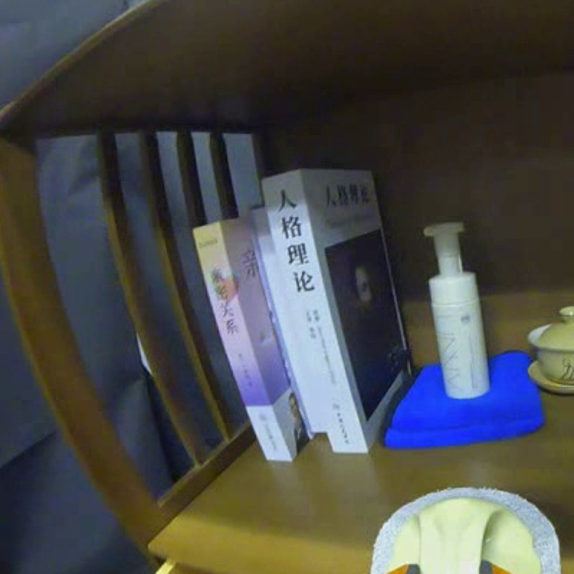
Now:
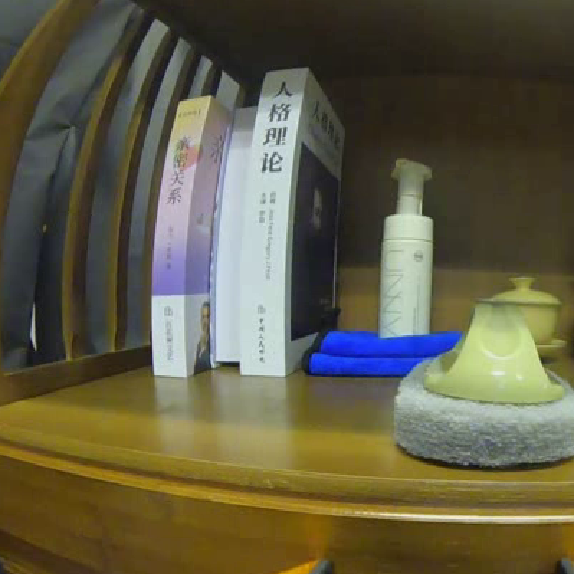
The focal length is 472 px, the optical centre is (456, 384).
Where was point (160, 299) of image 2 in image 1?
[252, 409]
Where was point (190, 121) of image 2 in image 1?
[213, 252]
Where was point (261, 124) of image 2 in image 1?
[279, 241]
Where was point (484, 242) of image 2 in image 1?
[534, 262]
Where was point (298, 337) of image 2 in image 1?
[373, 411]
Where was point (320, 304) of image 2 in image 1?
[391, 353]
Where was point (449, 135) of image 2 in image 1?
[481, 158]
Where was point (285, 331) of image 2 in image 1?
[360, 416]
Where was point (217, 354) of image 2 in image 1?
[311, 428]
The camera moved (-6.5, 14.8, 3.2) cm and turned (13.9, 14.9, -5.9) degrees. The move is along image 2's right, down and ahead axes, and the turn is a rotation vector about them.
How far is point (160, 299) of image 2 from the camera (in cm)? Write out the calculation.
In image 1: (252, 409)
Lens distortion: too large to triangulate
Estimated depth ≈ 27.1 cm
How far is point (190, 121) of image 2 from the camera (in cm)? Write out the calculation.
In image 1: (213, 252)
Lens distortion: too large to triangulate
Estimated depth ≈ 24.6 cm
